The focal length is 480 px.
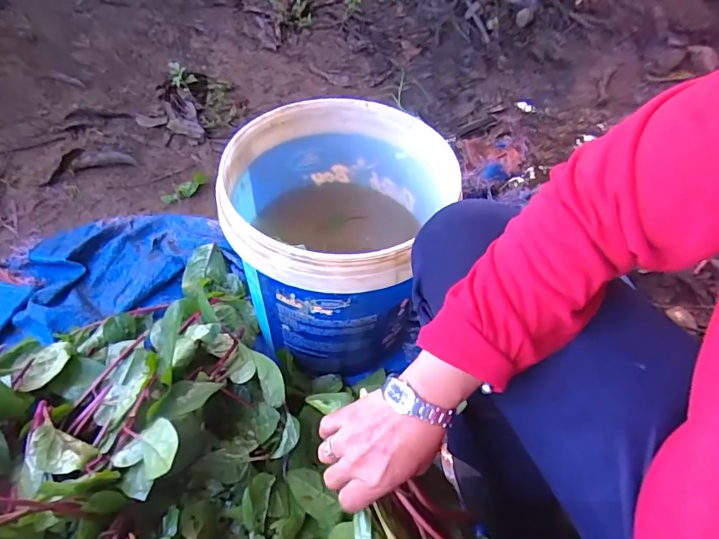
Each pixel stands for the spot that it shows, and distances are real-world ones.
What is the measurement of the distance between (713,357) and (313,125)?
0.552m

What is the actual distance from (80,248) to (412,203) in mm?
597

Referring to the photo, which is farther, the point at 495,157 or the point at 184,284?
the point at 495,157

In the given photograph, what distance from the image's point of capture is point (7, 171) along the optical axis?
979 millimetres

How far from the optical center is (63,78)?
1.190 m

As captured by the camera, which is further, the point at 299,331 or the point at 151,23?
the point at 151,23

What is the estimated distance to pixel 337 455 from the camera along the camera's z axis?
399 millimetres

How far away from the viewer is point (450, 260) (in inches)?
18.24

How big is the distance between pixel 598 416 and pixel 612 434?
1.5 cm

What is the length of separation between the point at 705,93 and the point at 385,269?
0.303 meters

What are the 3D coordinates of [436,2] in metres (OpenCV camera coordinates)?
(0.225, -0.785, 1.415)

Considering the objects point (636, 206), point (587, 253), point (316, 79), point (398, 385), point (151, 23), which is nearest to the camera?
point (636, 206)

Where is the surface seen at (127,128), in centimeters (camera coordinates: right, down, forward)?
(-54.2, -32.9, 108.4)

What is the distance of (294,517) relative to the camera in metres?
0.566

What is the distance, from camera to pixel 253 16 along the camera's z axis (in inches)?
55.89

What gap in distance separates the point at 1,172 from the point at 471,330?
1071 millimetres

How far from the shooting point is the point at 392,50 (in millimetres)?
1358

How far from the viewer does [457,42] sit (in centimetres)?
137.3

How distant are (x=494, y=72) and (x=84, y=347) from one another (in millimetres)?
1182

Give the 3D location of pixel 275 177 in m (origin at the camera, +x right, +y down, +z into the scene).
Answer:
(-0.131, -0.144, 0.734)

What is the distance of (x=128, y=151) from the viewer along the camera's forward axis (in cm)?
104.1

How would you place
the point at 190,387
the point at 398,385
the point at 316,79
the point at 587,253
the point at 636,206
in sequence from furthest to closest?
the point at 316,79
the point at 190,387
the point at 398,385
the point at 587,253
the point at 636,206

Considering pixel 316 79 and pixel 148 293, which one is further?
pixel 316 79
